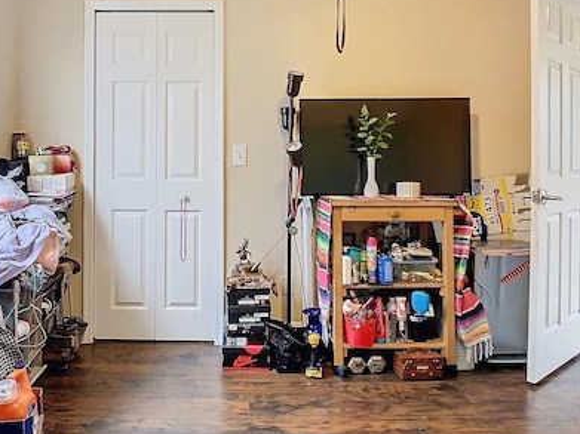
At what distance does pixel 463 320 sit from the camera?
10.2 ft

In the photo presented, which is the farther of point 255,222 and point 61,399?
point 255,222

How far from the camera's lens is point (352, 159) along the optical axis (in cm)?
322

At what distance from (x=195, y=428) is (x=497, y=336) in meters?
1.80

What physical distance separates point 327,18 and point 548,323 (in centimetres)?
212

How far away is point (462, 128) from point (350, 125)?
66cm

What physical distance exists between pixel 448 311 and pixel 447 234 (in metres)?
0.41

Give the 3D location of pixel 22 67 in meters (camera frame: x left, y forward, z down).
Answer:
(1.67, 3.19, -0.93)

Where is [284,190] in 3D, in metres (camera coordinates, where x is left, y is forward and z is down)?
(0.04, 3.42, -0.17)

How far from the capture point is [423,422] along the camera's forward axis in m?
2.53

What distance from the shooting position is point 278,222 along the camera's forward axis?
3451 mm

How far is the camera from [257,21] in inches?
130

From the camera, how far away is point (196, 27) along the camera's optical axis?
128 inches

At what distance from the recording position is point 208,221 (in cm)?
340

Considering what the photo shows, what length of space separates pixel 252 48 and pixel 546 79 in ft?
5.32

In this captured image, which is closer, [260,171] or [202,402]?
[202,402]

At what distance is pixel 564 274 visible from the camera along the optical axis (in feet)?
10.6

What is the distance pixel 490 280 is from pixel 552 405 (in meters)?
0.68

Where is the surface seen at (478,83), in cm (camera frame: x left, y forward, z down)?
(-118, 354, -85)

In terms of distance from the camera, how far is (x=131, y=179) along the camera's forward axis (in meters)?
3.31
